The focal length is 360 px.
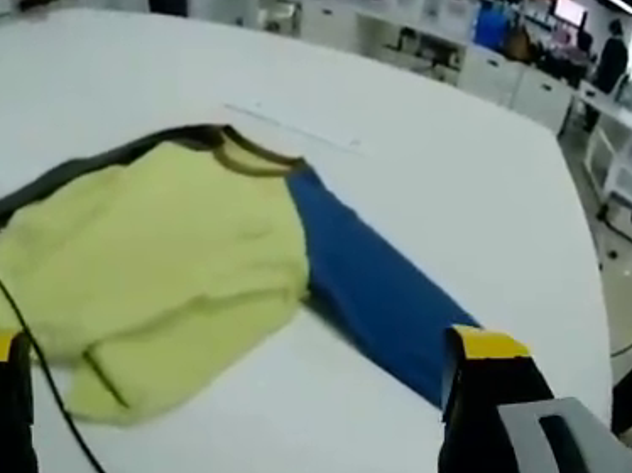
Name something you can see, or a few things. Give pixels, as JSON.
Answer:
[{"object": "black cable", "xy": [76, 433]}]

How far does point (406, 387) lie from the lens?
29.3 cm

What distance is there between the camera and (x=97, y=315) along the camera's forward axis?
0.258 metres

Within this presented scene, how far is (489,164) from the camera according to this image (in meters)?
0.637

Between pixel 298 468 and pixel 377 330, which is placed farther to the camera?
pixel 377 330

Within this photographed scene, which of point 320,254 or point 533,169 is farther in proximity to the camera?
point 533,169

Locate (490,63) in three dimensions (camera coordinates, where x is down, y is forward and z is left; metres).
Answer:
(-1.007, 1.889, -1.169)

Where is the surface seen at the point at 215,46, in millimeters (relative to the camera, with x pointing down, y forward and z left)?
(-550, 903, 276)

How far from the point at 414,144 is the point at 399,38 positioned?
4264mm

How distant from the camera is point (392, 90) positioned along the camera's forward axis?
2.754 feet

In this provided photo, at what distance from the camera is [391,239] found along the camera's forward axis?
429mm

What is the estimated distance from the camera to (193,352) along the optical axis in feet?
0.897

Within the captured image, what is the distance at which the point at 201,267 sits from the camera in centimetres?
33.4

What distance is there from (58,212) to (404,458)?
16.81 inches

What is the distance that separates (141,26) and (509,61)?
2.079 meters

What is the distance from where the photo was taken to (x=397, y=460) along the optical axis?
24.2 cm

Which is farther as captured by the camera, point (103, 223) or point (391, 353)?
point (103, 223)

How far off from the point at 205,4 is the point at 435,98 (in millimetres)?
2556
